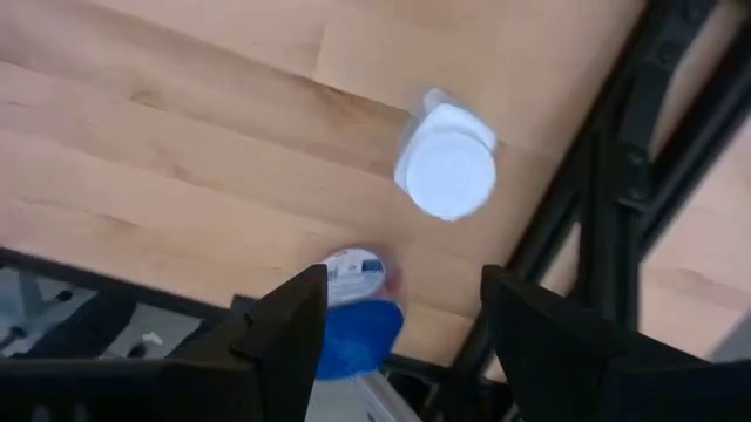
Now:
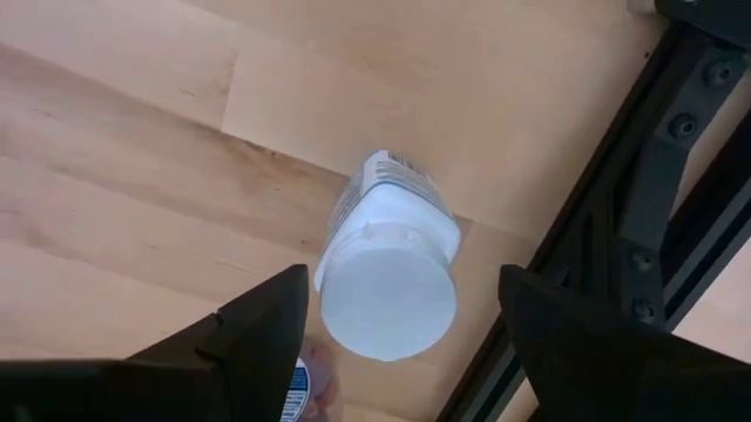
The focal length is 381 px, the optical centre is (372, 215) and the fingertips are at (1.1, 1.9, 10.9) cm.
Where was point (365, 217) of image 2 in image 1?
[432, 123]
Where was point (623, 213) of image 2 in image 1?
[621, 122]
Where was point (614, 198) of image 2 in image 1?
[614, 113]
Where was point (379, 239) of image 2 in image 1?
[443, 134]
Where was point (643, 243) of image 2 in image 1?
[636, 144]
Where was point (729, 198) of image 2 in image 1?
[707, 119]
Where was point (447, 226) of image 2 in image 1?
[487, 128]
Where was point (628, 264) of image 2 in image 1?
[624, 160]
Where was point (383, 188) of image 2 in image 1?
[441, 106]
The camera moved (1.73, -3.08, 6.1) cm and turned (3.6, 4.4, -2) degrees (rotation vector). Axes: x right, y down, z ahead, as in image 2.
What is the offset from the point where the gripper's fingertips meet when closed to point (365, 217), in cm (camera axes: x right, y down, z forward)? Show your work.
Same point in image 1: (432, 123)
Lens distortion: small
With the camera's turn undone = (432, 123) rotated by (-3.6, -4.4, 2) degrees = (404, 150)
Disparity in y = 150 − 217 = -67 px
Pixels from centre = 150 − 215 = -65 px
Depth = (focal length × move down − pixels from centre × move ahead) / disparity = (381 × (-3.08) − (-65) × 6.1) / (-67) = (-1173.48 − (-396.5)) / (-67) = -776.98 / (-67) = 11.6 cm
Right of the camera = (x − centre x) × depth / focal length = (365 − 372) × 11.6 / 381 = -0.2 cm
Down from the camera = (y − centre y) × depth / focal length = (217 − 215) × 11.6 / 381 = 0.1 cm
Offset = (right, down, depth) − fingertips = (-0.2, 0.1, 11.6) − (1.1, 1.9, 10.9) = (-1.3, -1.8, 0.7) cm
Is that point where the fingertips would close? maybe
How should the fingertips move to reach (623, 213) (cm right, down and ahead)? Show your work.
Same point in image 1: (621, 122)
Lens distortion: small
With the camera's turn undone = (621, 122) rotated by (-3.6, -4.4, 2) degrees = (581, 158)
Disparity in y = 158 − 213 = -55 px
Pixels from centre = 158 − 215 = -57 px
Depth = (focal length × move down − pixels from centre × move ahead) / disparity = (381 × (-3.08) − (-57) × 6.1) / (-55) = (-1173.48 − (-347.7)) / (-55) = -825.78 / (-55) = 15.0 cm
Right of the camera ≈ 10.1 cm
Down from the camera ≈ 0.0 cm
Offset = (right, down, depth) − fingertips = (10.1, 0.0, 15.0) − (1.1, 1.9, 10.9) = (9.0, -1.9, 4.1) cm
Is that point where the fingertips would close? no
